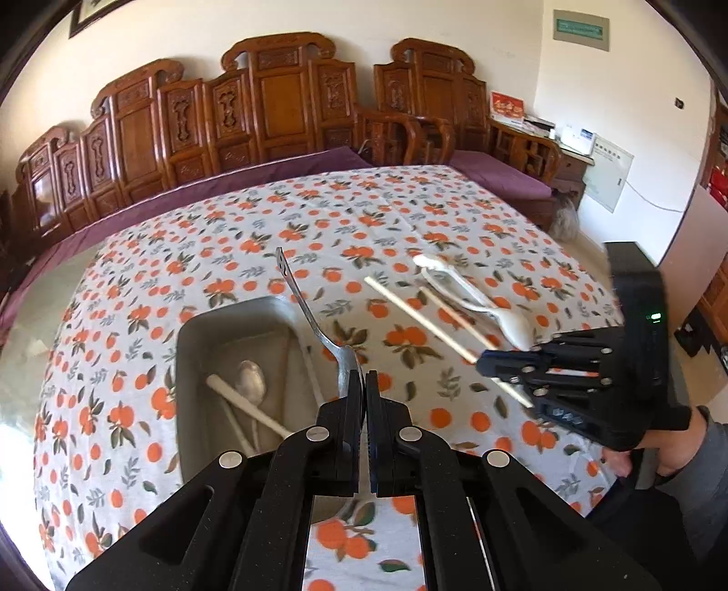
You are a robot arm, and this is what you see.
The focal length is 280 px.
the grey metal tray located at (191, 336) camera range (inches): 10
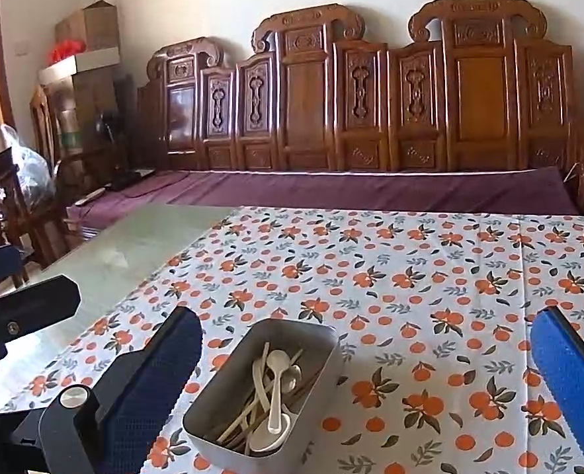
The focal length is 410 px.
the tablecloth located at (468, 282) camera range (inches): 24
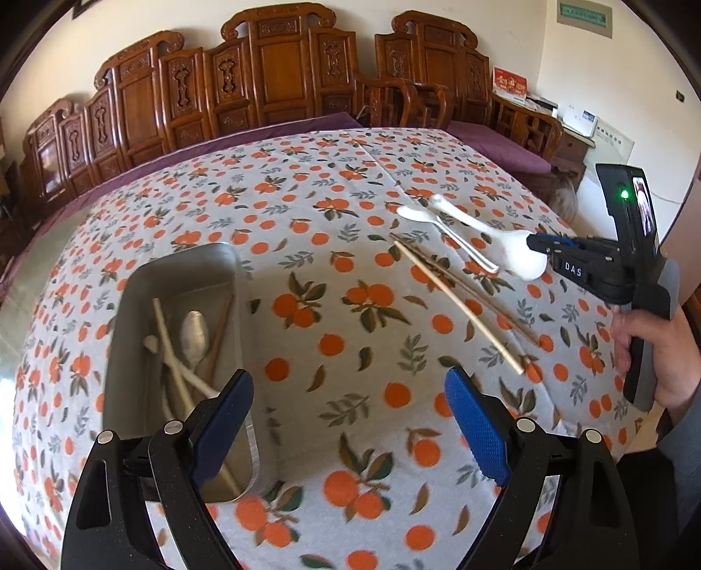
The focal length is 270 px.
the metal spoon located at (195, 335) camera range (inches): 8
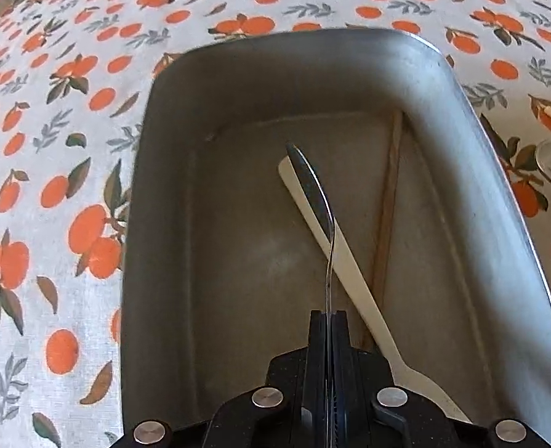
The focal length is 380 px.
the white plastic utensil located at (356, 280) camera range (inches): 6
